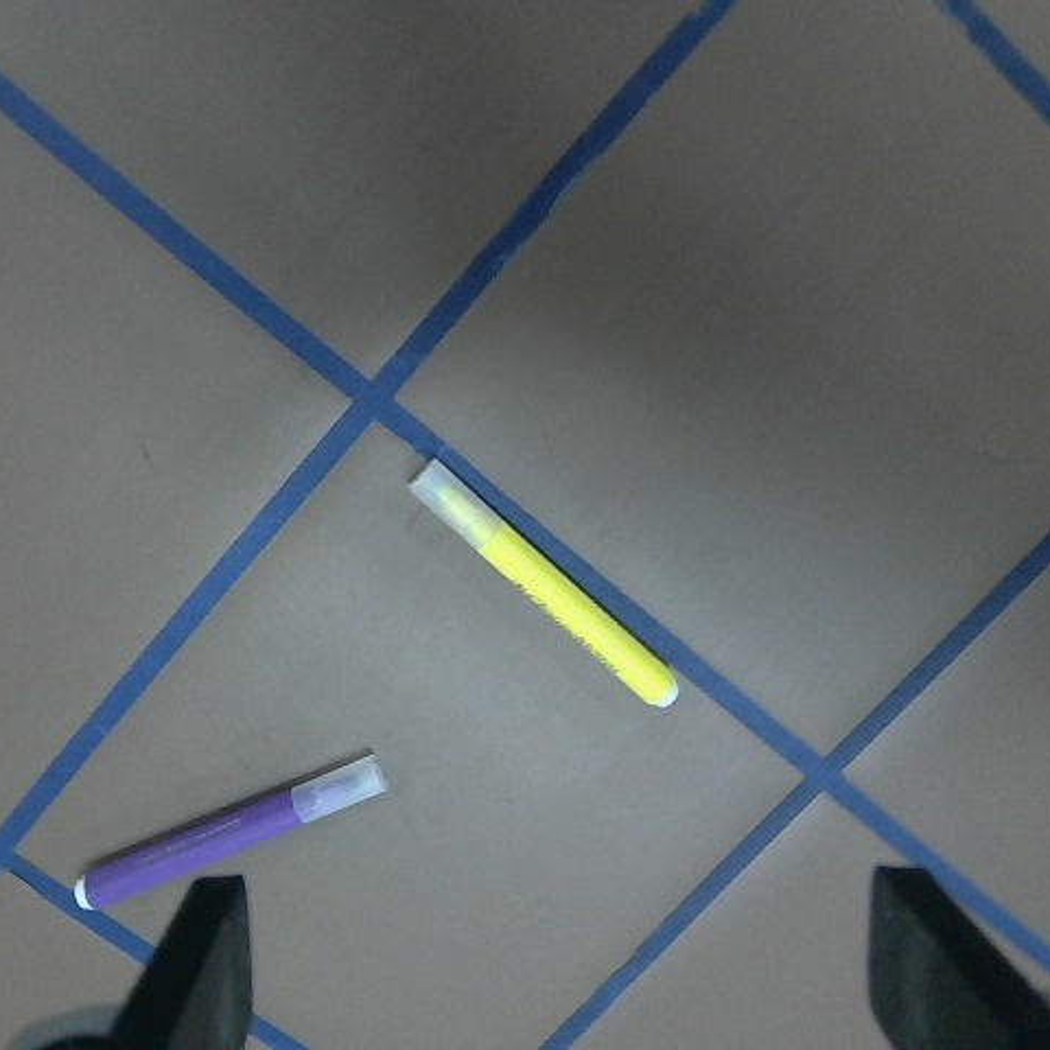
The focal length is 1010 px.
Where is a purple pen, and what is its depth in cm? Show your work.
Pixel: (213, 841)
Opposite edges: (75, 897), (380, 770)
Span in pixels = sqrt((380 - 75)^2 + (897 - 770)^2) = 330 px
Physical span ≈ 13.3 cm
Distance = focal length * physical span / span in pixels = 1010 * 13.3 / 330 = 40.7 cm
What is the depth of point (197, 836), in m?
0.40
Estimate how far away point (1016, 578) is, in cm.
38.7
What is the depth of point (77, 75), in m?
0.33
